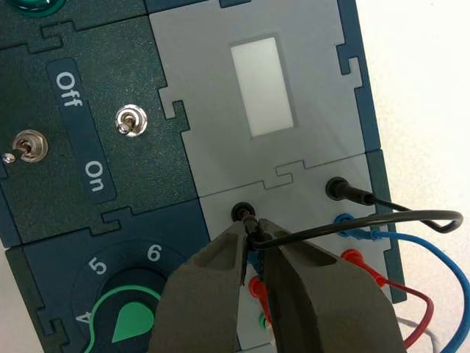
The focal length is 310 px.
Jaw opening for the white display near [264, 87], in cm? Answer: 2.4
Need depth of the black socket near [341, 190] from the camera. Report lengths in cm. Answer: 17.3
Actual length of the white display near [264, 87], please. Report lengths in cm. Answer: 4.9
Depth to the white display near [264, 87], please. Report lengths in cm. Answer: 16.9
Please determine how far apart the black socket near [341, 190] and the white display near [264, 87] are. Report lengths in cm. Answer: 7.1
